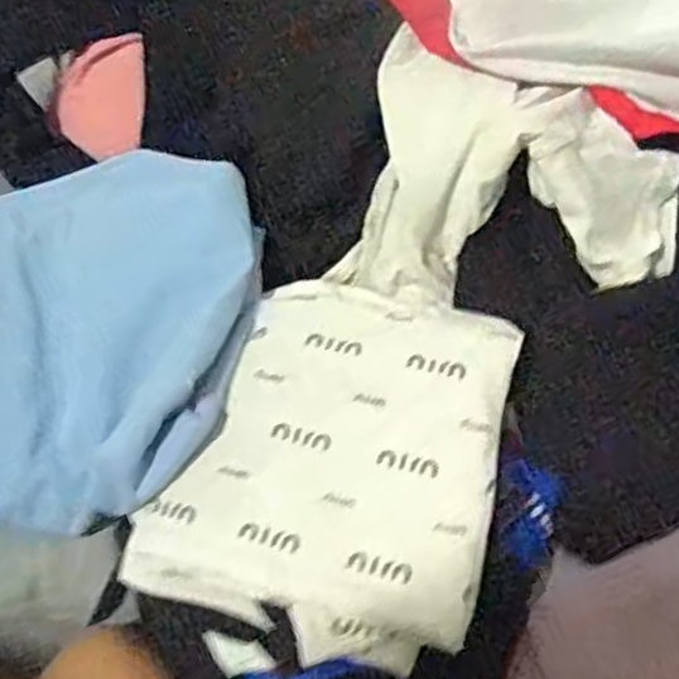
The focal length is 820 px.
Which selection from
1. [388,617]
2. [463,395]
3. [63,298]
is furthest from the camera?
[63,298]

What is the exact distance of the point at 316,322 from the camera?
481 millimetres

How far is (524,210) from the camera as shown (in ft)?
1.65

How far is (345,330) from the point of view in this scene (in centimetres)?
47.5

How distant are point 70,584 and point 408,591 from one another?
221 mm

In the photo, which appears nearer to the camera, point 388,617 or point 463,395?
point 388,617

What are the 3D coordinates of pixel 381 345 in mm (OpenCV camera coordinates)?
(24, 3, 467)

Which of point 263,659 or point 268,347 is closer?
point 263,659

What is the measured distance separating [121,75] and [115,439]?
0.27 m

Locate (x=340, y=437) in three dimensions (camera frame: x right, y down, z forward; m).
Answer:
(0.000, 0.053, 0.448)

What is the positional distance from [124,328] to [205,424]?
0.284ft

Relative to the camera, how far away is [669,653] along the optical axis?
0.44 meters

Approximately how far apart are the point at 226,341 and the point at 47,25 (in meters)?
0.39

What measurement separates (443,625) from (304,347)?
6.62 inches

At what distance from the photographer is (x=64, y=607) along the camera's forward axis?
49.9 centimetres

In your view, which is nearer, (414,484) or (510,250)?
(414,484)

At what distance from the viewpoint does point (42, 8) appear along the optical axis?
2.261 ft

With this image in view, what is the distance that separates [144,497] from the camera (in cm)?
45.6

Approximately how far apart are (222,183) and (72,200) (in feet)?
0.34

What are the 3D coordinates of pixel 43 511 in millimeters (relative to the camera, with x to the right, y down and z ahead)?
(-171, 100, 473)

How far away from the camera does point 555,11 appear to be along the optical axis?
492 mm

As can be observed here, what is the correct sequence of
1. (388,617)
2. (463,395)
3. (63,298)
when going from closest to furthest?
(388,617)
(463,395)
(63,298)

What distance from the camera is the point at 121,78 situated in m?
0.59
